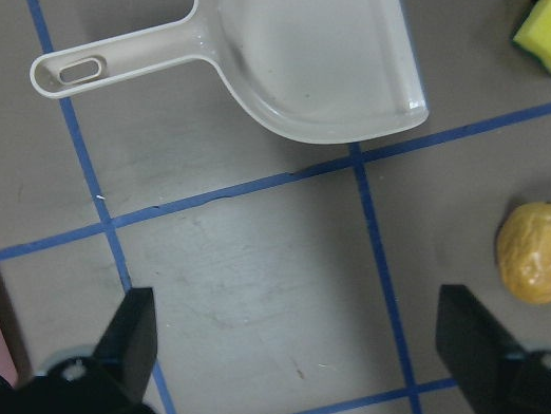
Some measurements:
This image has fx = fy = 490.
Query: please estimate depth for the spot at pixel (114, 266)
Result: Approximately 17.8 inches.
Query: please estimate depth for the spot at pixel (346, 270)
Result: Approximately 18.0 inches.
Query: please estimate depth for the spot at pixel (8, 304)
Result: Approximately 17.8 inches.
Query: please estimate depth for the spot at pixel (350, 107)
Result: Approximately 16.5 inches.
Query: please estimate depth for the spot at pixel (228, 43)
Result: Approximately 15.8 inches.
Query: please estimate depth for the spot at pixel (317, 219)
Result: Approximately 17.7 inches.
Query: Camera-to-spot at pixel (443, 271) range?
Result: Maybe 18.2 inches.
